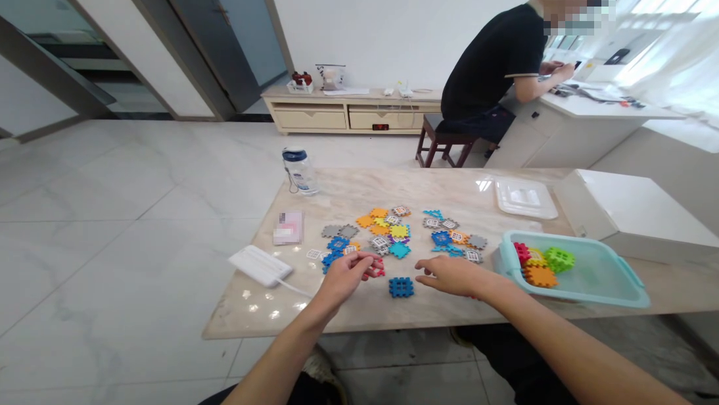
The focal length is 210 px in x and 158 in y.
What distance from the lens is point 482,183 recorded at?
2.524ft

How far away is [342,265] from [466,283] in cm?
21.0

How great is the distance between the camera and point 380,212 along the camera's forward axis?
0.676 metres

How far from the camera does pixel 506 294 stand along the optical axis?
0.265 meters

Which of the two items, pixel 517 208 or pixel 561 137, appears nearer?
pixel 517 208

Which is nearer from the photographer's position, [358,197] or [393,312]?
[393,312]

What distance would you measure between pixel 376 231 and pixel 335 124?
1597 mm

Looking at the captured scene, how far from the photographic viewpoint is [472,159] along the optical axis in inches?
66.17

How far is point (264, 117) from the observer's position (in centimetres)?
214.0

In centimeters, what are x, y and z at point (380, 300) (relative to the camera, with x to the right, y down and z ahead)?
(5.0, 29.5, 47.5)

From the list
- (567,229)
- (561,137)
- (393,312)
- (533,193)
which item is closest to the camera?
(393,312)

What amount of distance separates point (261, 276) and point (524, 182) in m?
0.983

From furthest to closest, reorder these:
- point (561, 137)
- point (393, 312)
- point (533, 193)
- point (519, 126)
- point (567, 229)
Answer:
point (519, 126), point (561, 137), point (533, 193), point (567, 229), point (393, 312)

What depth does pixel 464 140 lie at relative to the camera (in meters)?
1.195

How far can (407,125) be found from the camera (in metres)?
1.826

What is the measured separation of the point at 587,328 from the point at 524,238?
0.719 meters

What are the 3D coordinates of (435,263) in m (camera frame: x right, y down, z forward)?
(0.141, 0.147, 0.367)

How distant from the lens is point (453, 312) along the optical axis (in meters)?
0.445

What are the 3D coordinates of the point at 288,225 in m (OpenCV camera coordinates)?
(-0.201, 0.091, 0.644)

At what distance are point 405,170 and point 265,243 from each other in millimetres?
619

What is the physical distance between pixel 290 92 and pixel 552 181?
6.112 ft

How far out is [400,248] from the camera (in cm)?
56.3
